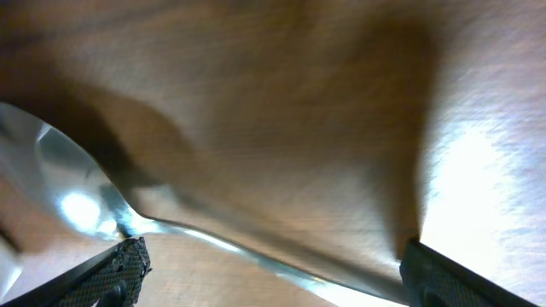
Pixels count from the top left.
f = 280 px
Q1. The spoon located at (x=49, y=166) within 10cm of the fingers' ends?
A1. Yes.

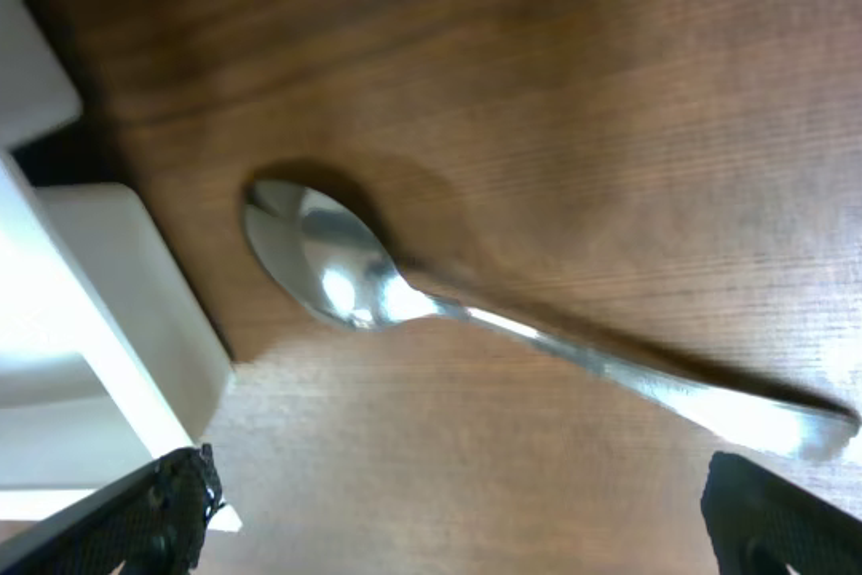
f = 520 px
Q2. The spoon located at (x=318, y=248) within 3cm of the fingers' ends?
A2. No.

